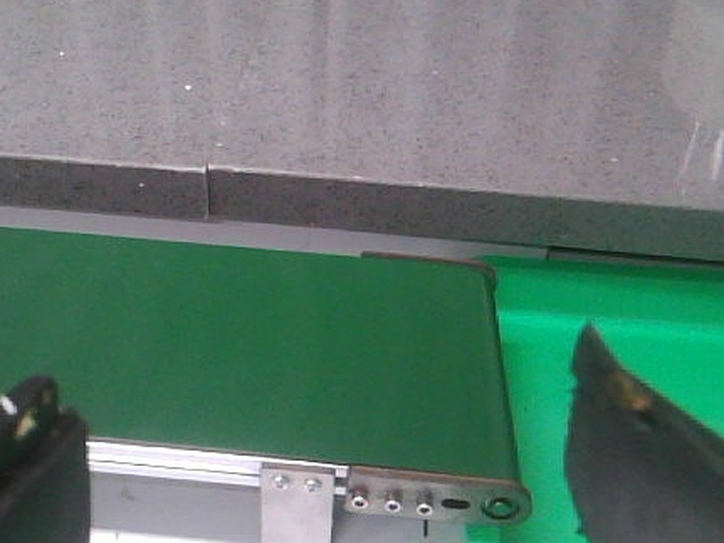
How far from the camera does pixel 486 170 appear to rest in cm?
53.5

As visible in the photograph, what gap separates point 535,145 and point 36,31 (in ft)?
1.368

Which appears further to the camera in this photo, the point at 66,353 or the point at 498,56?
the point at 498,56

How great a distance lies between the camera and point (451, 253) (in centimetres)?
55.2

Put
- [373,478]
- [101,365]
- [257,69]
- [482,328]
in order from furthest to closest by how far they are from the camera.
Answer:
1. [257,69]
2. [482,328]
3. [101,365]
4. [373,478]

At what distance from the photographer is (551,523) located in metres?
0.449

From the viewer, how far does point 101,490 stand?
17.42 inches

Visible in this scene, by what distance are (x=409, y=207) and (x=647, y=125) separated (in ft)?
0.639

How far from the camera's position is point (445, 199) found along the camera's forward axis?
52.2 cm

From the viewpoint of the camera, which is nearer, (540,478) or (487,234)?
(540,478)

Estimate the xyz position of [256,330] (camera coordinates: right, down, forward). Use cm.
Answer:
(-5.6, 3.1, 44.1)

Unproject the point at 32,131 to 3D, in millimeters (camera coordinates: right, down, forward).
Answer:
(-220, -93, 537)

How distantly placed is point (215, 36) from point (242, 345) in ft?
1.140

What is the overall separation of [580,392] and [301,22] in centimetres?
64.9

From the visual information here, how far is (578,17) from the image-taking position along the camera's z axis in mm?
755

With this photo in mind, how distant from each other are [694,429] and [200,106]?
52.3 cm

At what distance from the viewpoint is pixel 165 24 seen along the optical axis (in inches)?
27.24

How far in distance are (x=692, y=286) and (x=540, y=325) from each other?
0.100m

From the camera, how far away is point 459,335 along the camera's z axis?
0.450 metres

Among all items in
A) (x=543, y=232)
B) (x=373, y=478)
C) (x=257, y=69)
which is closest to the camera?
(x=373, y=478)

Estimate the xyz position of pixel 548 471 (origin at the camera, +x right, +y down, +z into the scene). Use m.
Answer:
(0.101, 0.108, 0.474)

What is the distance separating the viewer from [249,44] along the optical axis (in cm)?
67.0

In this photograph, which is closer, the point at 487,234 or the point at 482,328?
the point at 482,328
